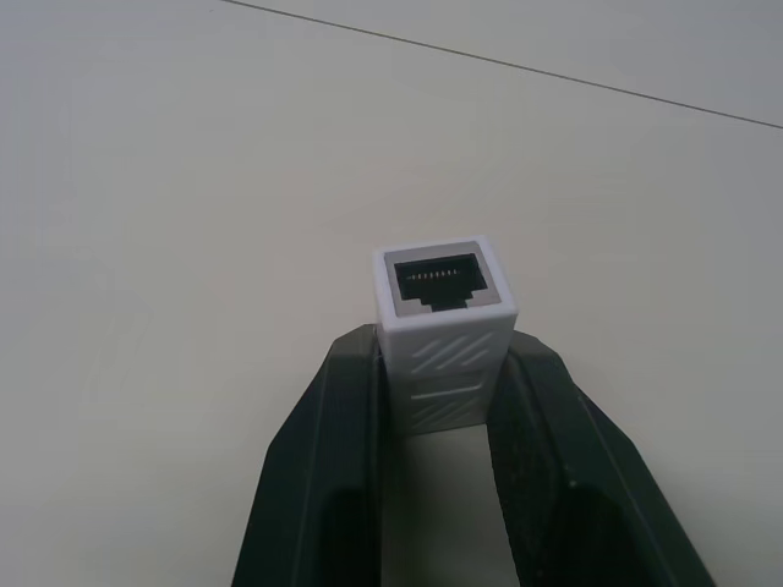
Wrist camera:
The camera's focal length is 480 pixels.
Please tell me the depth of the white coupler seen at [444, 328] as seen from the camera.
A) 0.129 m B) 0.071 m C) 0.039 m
B) 0.071 m
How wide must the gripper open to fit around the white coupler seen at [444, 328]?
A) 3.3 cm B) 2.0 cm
B) 2.0 cm
